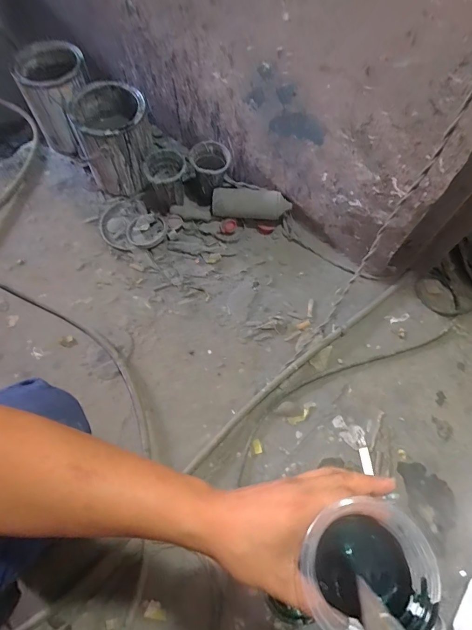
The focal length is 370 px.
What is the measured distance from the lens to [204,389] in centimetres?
78.6

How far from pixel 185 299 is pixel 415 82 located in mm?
586

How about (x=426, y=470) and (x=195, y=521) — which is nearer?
(x=195, y=521)

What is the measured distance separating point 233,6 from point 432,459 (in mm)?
931

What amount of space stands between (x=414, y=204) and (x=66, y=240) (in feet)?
2.58

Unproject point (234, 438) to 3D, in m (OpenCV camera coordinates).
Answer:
(-0.003, 0.247, 0.743)

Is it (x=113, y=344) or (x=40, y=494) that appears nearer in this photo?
(x=40, y=494)

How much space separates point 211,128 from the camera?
930 millimetres

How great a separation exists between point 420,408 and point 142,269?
2.295 ft

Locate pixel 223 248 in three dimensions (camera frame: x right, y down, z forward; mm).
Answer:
(-32, -167, 925)

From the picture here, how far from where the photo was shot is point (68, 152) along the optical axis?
994 millimetres

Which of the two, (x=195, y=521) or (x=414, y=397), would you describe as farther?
(x=414, y=397)

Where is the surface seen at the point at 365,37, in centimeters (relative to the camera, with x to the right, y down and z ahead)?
(18.8, -40.1, 53.6)

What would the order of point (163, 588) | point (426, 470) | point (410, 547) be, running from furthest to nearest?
point (426, 470) → point (163, 588) → point (410, 547)

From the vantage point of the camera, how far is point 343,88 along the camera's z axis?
61.5 cm

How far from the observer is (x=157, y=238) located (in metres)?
0.91

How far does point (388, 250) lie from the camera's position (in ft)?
2.65

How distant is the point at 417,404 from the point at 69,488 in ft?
2.41

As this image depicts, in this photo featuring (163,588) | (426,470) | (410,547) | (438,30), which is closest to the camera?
(410,547)

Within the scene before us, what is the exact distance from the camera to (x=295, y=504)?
0.28 metres

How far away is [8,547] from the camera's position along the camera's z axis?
0.35 meters

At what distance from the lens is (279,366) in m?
0.81

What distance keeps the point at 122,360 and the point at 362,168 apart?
610mm
